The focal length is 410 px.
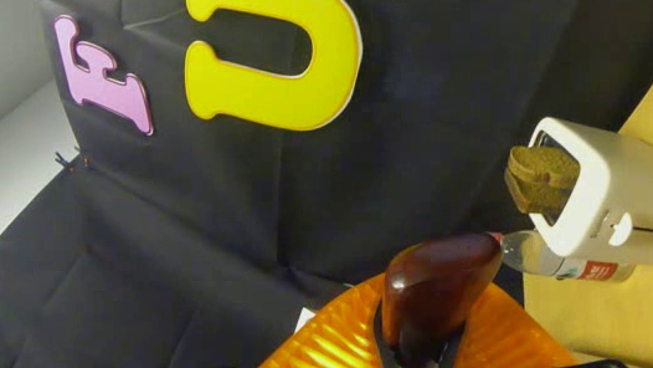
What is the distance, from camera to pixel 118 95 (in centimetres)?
77.5

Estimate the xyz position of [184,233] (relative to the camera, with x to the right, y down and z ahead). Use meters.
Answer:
(-0.339, 0.144, 0.903)

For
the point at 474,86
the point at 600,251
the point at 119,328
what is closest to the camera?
the point at 600,251

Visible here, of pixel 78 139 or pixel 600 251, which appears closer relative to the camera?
pixel 600 251

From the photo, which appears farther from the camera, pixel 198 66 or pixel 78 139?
pixel 78 139

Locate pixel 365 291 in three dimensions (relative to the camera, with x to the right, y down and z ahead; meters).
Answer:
(0.011, 0.041, 0.127)

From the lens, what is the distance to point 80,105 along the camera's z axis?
83.9 centimetres

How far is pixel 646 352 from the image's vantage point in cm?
31.8

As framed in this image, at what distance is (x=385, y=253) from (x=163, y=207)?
51.5cm

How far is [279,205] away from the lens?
0.796 meters

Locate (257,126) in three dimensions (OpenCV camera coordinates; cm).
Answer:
(-12.6, -11.3, 70.9)

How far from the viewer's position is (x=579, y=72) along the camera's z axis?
0.434 meters

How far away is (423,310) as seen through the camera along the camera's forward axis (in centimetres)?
9.3

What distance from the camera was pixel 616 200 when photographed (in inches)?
11.36

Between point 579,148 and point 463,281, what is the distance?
0.349 metres

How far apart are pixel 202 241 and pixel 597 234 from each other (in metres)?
0.803

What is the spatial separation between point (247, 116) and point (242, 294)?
0.516 meters

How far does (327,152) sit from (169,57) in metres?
0.348

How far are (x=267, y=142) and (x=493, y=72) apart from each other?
0.420m

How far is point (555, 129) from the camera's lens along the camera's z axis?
414 mm

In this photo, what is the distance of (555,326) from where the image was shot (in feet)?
1.792

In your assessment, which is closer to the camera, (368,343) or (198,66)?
(368,343)

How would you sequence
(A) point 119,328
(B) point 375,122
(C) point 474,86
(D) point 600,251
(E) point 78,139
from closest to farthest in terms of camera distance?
(D) point 600,251 < (C) point 474,86 < (B) point 375,122 < (E) point 78,139 < (A) point 119,328
